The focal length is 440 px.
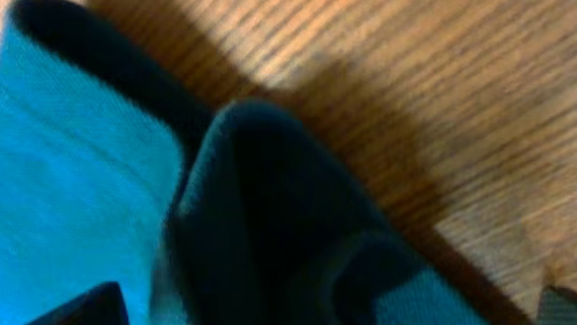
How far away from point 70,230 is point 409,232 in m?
0.09

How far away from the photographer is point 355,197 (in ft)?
0.32

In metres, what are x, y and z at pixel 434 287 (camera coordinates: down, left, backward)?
(0.027, -0.032, -0.094)

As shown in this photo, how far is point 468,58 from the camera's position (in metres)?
0.09

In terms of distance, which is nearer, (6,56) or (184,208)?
(184,208)

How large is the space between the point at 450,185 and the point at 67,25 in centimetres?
9.6

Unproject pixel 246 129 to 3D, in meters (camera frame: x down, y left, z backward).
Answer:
(-0.007, 0.009, -0.095)

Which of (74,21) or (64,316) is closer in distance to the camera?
(64,316)

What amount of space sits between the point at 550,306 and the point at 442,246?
2.5cm

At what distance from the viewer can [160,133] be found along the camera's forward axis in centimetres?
10.2

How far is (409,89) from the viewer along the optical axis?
0.09 metres

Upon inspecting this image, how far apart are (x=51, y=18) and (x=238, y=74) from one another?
0.147 feet

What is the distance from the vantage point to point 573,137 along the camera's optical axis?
82mm

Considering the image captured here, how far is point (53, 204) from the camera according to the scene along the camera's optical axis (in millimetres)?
126

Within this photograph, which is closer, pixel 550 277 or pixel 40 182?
pixel 550 277

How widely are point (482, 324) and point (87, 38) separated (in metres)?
0.11

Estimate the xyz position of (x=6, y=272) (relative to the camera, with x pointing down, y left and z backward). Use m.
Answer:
(0.033, 0.083, -0.144)

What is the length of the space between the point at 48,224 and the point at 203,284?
66 millimetres

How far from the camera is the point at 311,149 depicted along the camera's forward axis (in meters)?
0.10

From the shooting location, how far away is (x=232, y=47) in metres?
0.11

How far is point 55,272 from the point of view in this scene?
13.6 cm
